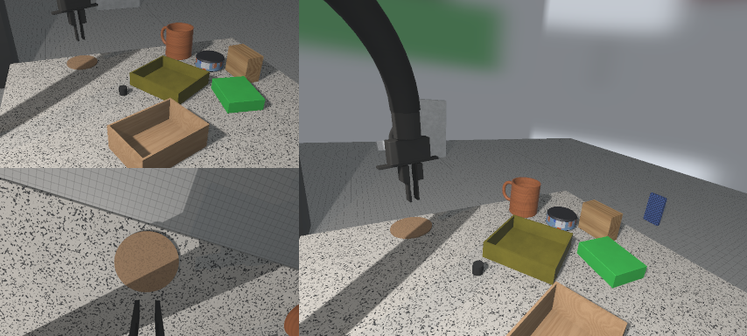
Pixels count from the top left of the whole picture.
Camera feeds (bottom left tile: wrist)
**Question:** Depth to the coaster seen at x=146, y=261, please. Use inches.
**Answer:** 7 in

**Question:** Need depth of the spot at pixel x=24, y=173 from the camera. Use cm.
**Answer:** 82 cm

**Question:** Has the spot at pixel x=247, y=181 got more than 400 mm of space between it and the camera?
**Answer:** yes

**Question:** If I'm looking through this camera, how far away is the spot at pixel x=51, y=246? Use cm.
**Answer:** 18 cm

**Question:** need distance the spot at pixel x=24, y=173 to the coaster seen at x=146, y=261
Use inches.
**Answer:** 45 in

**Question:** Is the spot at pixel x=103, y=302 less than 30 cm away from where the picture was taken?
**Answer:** yes

